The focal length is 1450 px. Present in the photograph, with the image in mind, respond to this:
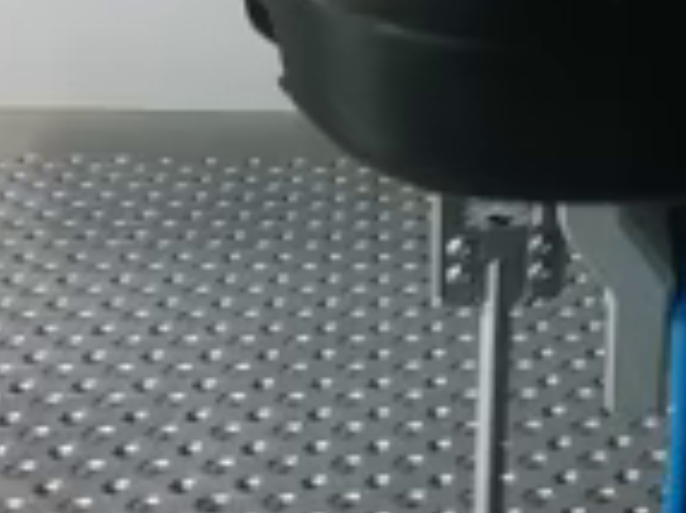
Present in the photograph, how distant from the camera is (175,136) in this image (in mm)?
726

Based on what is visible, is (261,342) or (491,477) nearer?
(491,477)

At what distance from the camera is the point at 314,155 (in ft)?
2.306

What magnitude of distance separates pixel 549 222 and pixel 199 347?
0.746 ft

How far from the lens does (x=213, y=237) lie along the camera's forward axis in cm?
62.2

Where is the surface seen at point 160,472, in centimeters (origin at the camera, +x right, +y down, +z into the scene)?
(-5.7, 6.8, 46.8)

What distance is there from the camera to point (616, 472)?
460 mm

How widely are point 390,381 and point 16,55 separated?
783 millimetres

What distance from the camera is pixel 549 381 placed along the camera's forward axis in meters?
0.514

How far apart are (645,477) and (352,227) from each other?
0.212 meters

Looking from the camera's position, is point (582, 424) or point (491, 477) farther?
point (582, 424)

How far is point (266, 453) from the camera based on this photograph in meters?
0.477

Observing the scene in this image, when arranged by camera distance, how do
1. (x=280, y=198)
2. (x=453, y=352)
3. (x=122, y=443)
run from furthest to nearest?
(x=280, y=198), (x=453, y=352), (x=122, y=443)

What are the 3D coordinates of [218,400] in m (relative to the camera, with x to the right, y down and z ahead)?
(-0.042, 0.049, 0.508)

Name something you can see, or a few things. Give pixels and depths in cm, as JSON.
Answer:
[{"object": "thin post", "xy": [486, 477], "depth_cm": 37.1}]

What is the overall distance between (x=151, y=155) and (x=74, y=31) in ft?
1.775

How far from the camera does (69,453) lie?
481 millimetres

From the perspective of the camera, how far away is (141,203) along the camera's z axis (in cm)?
65.3
